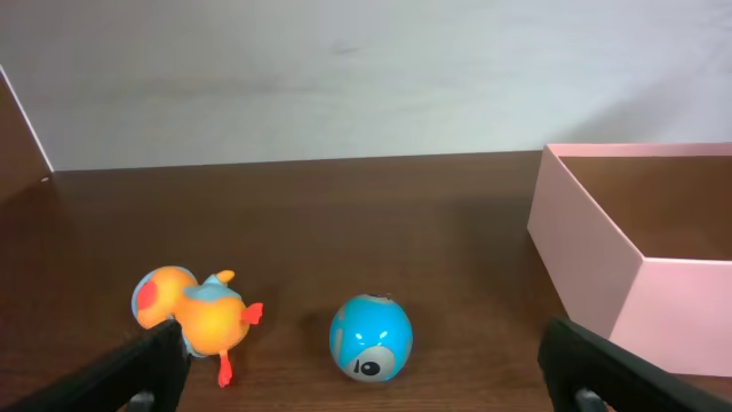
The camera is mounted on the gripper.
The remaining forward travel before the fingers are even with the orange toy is 141 millimetres.
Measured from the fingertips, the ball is 155 millimetres away.
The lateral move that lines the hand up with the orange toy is 118 millimetres to the left.
